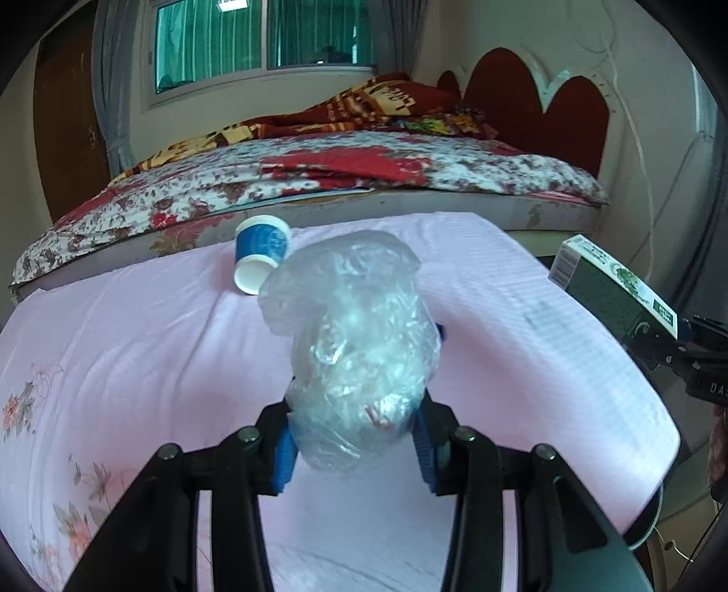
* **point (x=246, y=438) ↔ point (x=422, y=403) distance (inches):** 2.4
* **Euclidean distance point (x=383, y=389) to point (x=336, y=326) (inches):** 1.0
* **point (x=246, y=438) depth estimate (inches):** 2.8
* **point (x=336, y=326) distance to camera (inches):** 3.4
